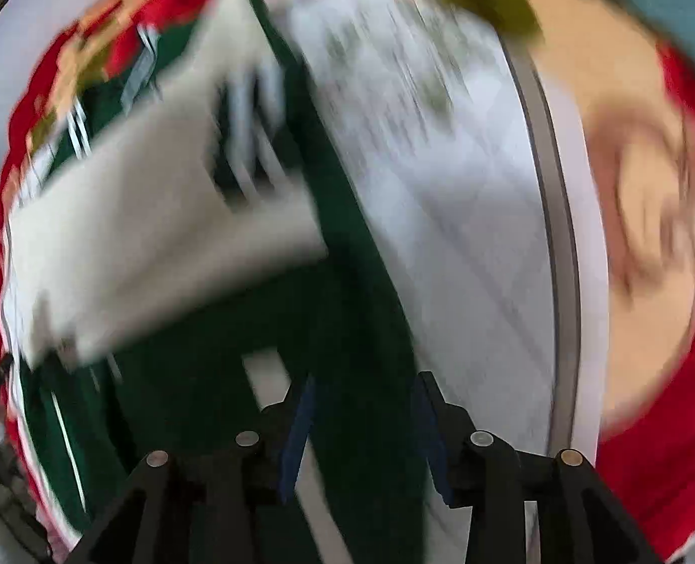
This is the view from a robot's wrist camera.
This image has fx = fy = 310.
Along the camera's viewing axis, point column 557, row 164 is 6.1 in out.
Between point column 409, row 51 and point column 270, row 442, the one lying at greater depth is point column 409, row 51.
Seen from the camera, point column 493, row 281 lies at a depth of 6.5 in.
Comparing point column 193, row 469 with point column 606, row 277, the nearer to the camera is point column 193, row 469.
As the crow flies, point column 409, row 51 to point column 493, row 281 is 6.8 in.
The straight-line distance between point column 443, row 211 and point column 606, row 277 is 4.7 in.
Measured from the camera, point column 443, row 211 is 6.8 in away.
